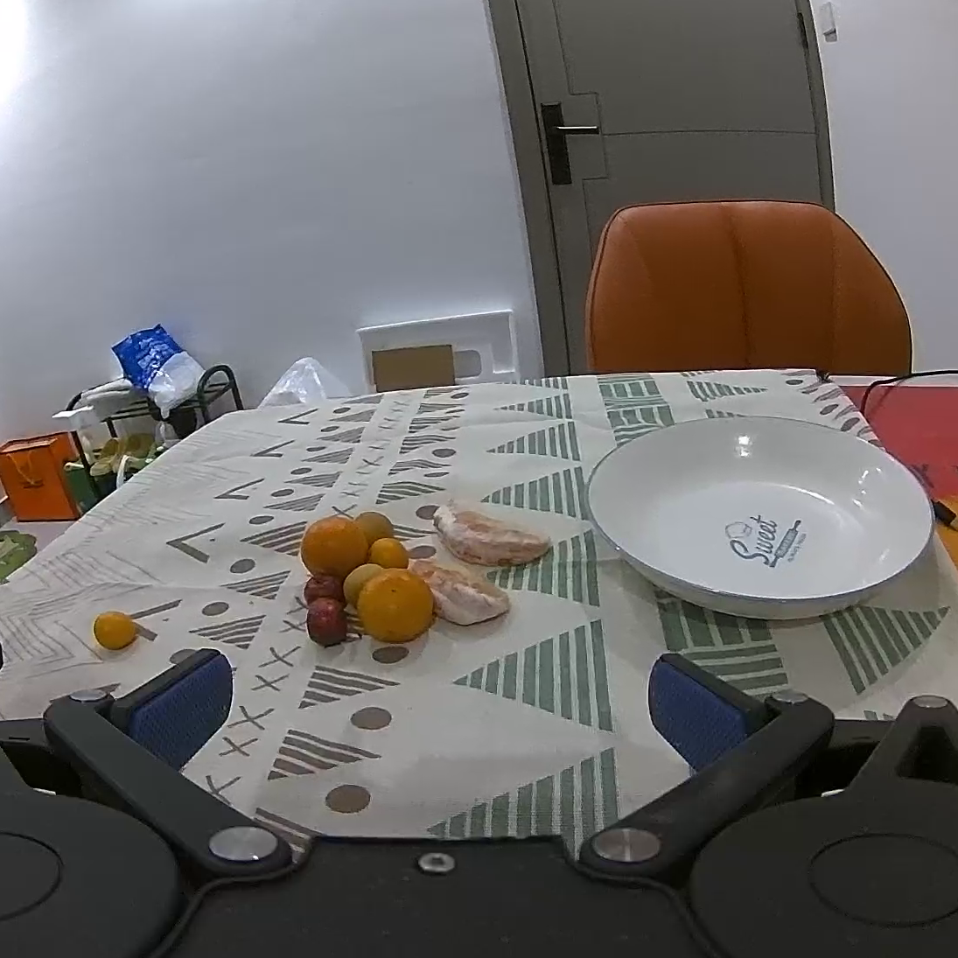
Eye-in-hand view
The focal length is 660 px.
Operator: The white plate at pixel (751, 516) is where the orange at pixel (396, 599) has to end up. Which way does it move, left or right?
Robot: right
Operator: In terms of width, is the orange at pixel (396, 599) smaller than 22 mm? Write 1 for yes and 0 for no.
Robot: 0
